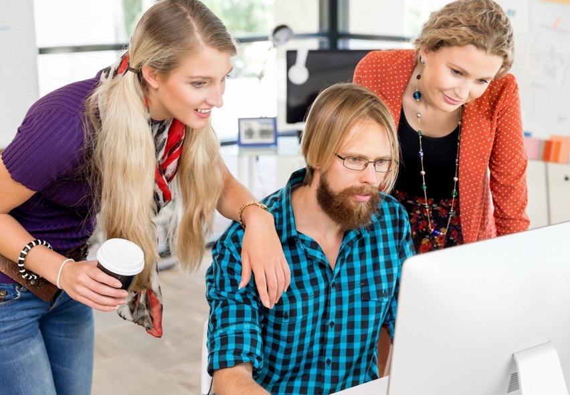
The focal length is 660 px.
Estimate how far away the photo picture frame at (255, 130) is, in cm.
385.5
